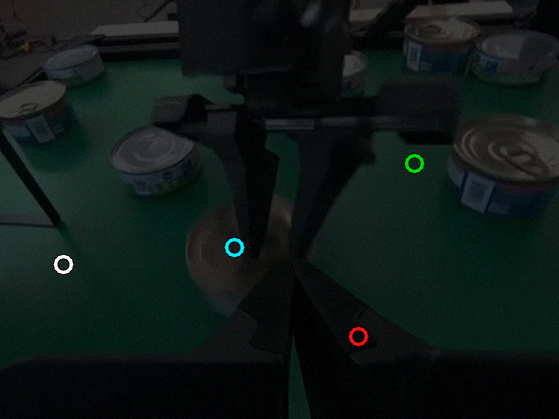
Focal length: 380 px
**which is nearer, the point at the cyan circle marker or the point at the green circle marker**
the point at the cyan circle marker

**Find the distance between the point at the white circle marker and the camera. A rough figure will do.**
30 centimetres

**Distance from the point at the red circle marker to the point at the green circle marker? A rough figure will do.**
33 centimetres

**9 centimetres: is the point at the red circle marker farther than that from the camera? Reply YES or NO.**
NO

